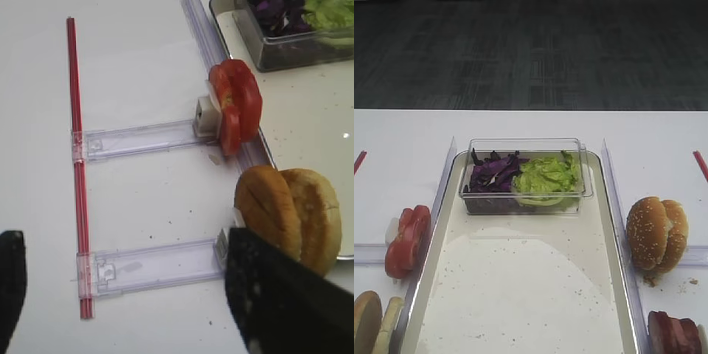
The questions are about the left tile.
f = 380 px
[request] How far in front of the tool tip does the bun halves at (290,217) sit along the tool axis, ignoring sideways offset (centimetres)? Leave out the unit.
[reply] 11.9
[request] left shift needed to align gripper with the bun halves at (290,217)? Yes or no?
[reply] No
